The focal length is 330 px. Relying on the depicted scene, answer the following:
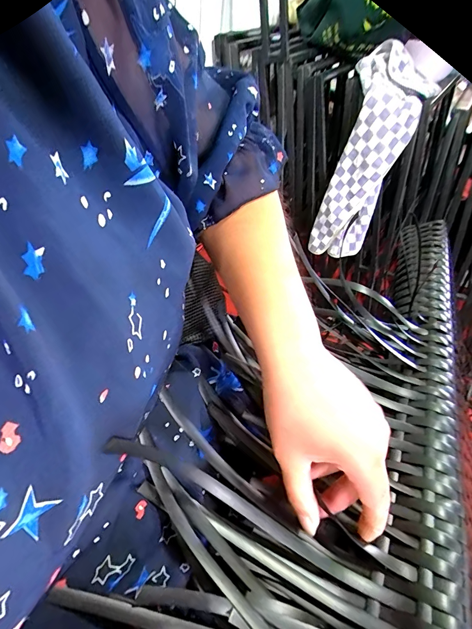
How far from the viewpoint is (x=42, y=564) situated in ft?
0.445

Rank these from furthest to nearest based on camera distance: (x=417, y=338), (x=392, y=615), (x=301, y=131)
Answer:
(x=301, y=131) > (x=417, y=338) > (x=392, y=615)

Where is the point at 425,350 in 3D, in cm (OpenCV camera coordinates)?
(20.2, 3.8, 34.7)

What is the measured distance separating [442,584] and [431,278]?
1.088ft

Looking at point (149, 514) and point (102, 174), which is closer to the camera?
point (102, 174)

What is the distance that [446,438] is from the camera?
279 millimetres

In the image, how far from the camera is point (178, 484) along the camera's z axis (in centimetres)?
24.0

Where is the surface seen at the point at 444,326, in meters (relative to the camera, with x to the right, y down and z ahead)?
(0.234, 0.013, 0.366)

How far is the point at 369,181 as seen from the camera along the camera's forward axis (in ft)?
2.475

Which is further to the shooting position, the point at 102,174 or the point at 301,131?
the point at 301,131

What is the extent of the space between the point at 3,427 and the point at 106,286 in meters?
0.072

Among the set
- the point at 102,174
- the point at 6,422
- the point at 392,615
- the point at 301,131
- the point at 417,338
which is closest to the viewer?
the point at 6,422

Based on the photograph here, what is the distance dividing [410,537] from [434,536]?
0.016 m

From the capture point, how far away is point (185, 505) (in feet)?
0.780

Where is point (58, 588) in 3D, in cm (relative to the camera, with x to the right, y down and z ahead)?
(-9.9, 15.4, 18.3)

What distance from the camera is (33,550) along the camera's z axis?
0.438ft

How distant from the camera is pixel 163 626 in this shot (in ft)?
0.635

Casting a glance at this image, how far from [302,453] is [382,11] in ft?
3.352

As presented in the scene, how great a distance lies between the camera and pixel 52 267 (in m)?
0.140

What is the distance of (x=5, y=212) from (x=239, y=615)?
26.0 cm

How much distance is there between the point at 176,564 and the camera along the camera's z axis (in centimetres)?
23.9

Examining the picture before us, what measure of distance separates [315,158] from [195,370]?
0.755m

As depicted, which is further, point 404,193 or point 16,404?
point 404,193
